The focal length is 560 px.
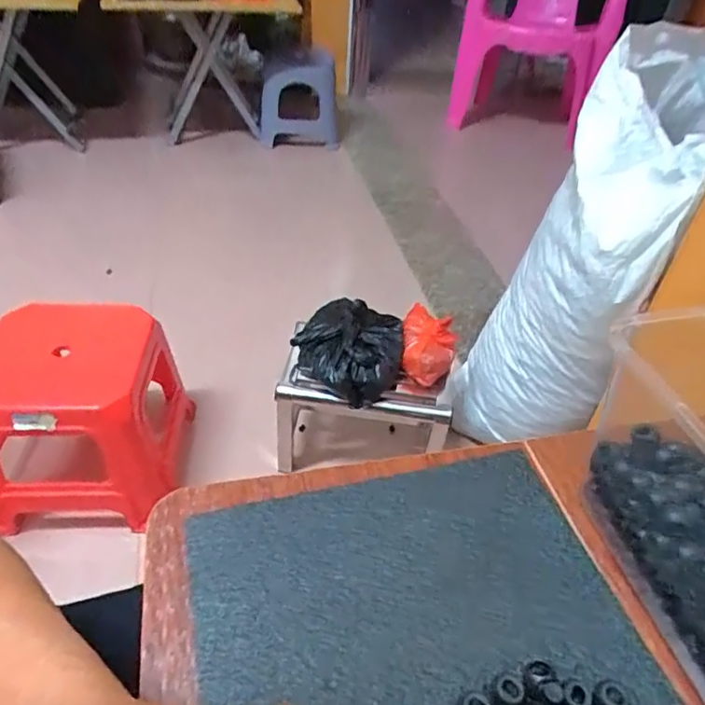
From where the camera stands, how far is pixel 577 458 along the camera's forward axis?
430mm

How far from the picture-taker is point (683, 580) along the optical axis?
31.5cm

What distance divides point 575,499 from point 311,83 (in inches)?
89.95

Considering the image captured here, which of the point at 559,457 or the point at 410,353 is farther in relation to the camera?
the point at 410,353

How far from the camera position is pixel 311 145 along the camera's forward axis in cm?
233.4

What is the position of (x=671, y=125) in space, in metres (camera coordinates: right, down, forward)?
(0.494, -0.351, 0.870)

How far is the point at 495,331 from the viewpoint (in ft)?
3.336

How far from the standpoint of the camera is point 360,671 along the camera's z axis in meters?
0.305

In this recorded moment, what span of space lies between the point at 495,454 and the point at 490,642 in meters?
0.141

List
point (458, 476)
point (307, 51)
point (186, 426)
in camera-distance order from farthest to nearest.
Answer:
1. point (307, 51)
2. point (186, 426)
3. point (458, 476)

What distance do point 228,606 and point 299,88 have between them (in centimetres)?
244.7

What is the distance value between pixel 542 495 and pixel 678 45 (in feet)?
2.522

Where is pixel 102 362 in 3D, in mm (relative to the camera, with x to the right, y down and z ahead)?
(-393, 15, 882)

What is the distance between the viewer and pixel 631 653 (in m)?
0.323

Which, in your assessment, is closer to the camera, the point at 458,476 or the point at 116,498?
the point at 458,476

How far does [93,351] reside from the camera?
892 mm

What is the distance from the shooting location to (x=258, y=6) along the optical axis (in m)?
2.427

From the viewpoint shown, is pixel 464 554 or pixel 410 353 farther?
pixel 410 353

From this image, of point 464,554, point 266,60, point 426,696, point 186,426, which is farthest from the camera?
point 266,60

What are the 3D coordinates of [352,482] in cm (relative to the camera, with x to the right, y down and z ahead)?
(0.0, 9.1, 39.4)

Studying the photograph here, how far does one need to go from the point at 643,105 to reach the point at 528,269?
0.847 ft

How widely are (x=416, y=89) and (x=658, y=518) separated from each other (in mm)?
2657

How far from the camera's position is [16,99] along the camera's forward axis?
2.012 m
